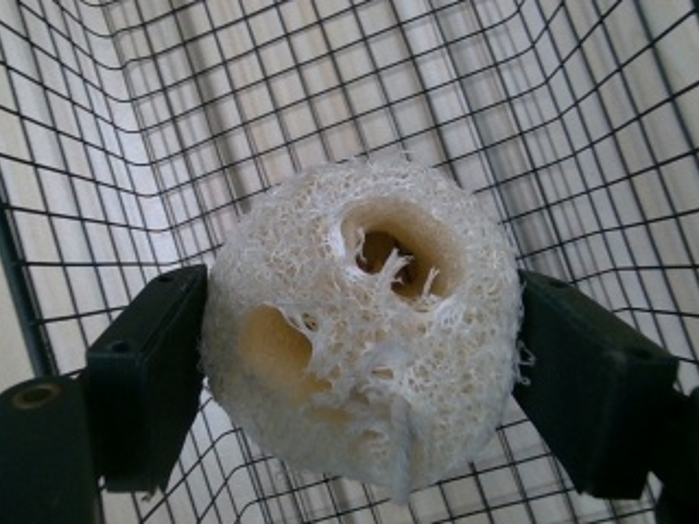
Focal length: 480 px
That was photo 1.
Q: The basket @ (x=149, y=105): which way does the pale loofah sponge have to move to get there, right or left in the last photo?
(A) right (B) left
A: (B)
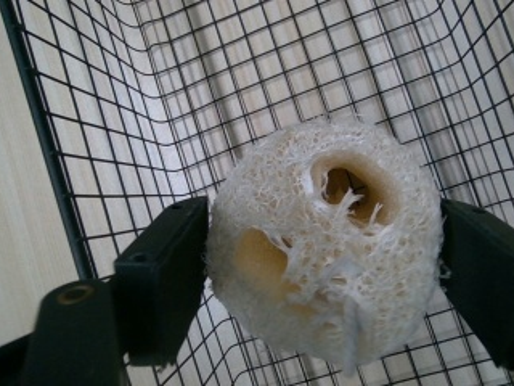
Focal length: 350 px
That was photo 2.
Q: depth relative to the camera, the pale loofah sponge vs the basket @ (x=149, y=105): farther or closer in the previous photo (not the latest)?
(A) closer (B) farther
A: (A)
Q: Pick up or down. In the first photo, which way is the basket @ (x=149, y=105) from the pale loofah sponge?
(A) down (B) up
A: (B)
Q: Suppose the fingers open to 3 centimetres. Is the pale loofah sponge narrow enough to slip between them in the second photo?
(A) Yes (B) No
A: (B)
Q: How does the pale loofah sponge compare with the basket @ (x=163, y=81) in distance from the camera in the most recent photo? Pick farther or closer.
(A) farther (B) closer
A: (B)
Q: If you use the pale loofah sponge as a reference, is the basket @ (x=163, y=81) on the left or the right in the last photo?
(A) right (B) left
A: (B)
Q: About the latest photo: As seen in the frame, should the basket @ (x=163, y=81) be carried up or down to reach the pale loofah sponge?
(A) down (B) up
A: (A)
